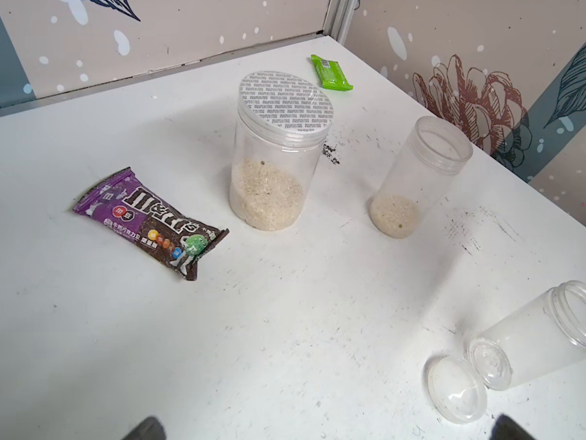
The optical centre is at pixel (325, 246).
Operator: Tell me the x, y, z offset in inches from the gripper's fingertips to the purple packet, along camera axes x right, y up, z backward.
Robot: (-7.4, 3.3, -7.9)
